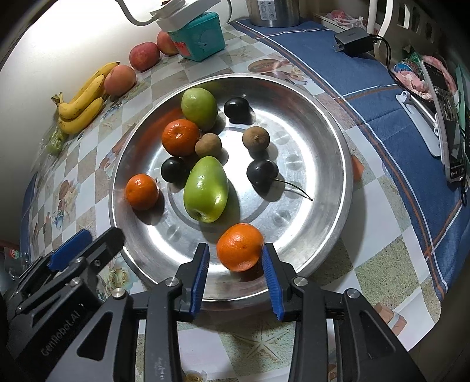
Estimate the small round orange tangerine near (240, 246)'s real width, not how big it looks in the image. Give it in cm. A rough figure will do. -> 4
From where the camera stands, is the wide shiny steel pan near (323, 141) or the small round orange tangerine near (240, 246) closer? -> small round orange tangerine
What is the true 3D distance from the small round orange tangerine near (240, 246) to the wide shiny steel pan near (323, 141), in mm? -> 115
